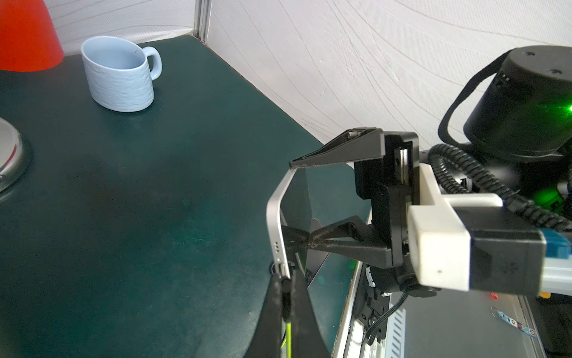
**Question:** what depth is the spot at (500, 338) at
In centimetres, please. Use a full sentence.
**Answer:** In camera coordinates, the spot at (500, 338) has a depth of 48.6 centimetres.

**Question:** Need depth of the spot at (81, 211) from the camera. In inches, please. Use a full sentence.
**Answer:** The spot at (81, 211) sits 11.1 inches from the camera.

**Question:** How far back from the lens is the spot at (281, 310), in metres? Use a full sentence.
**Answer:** The spot at (281, 310) is at a depth of 0.074 metres.

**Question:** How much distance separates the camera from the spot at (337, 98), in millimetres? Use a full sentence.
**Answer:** Along the camera's viewing axis, the spot at (337, 98) is 571 millimetres out.

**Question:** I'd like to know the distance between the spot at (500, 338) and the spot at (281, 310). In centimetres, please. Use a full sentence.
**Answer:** The distance separating the spot at (500, 338) and the spot at (281, 310) is roughly 74.8 centimetres.

